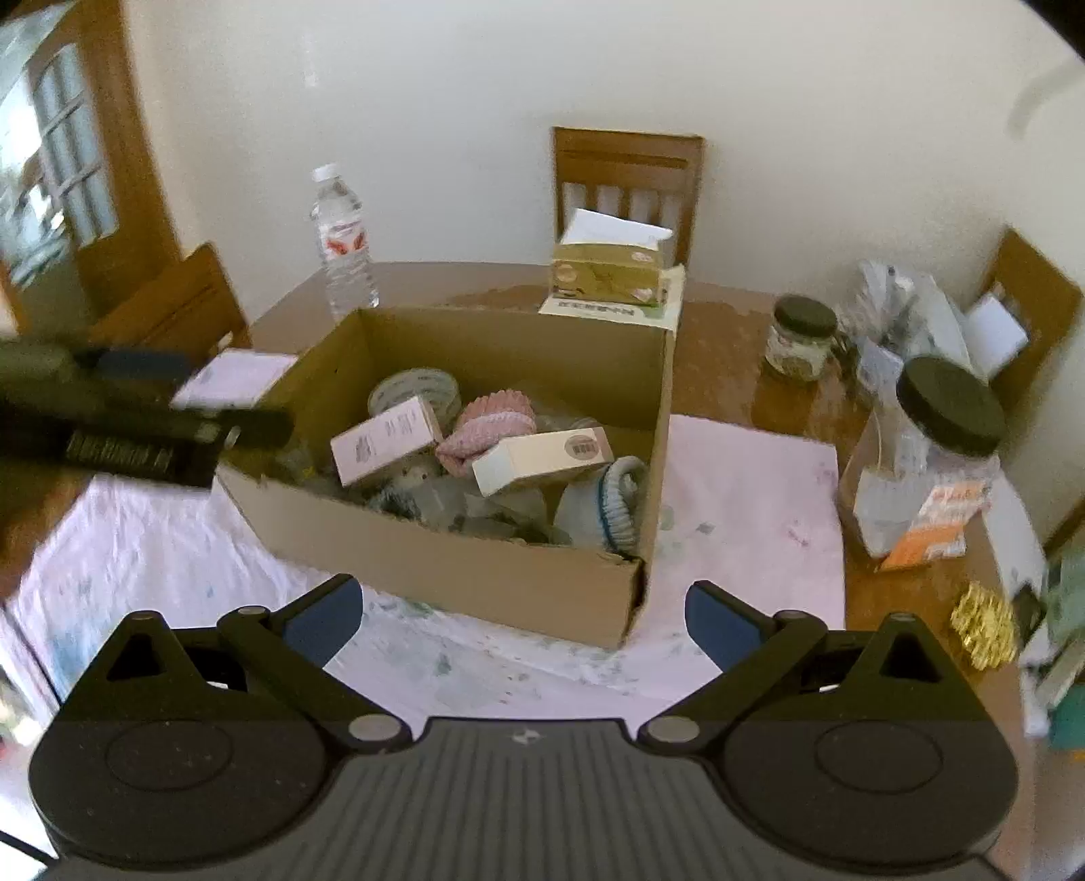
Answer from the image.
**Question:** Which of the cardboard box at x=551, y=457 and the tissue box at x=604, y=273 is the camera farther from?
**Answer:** the tissue box

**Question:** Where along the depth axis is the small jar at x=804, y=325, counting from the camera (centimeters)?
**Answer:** 43.8 centimeters

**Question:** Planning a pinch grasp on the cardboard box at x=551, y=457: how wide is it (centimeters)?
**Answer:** 2.8 centimeters

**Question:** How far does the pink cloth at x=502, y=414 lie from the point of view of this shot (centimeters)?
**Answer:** 35.3 centimeters

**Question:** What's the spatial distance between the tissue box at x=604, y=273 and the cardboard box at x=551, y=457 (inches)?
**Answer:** 13.7 inches

